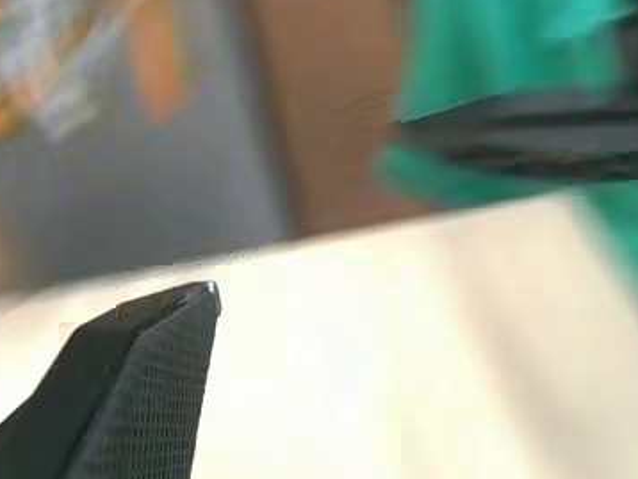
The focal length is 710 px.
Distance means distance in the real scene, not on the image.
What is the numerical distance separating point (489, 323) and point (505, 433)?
7.7 centimetres

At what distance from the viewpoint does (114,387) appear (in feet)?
0.230

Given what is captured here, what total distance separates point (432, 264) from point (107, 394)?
36.8 centimetres

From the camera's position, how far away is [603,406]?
0.302 m

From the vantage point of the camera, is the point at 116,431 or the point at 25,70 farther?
the point at 25,70

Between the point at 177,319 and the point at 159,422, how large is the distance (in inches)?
0.53

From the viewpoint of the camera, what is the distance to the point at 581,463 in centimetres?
28.0

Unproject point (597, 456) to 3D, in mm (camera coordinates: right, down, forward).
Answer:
(115, 91, 280)

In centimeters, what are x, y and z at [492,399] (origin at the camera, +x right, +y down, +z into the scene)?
(8.1, 7.5, 32.2)

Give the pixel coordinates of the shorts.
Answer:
[544, 41]

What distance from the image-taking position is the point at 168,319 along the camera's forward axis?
0.086 m

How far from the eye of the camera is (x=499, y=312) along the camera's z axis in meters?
0.373

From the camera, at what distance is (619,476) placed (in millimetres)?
270

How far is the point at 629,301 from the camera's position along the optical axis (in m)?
0.355

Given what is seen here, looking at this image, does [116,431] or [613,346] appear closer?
[116,431]

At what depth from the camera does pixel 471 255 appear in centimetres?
42.4
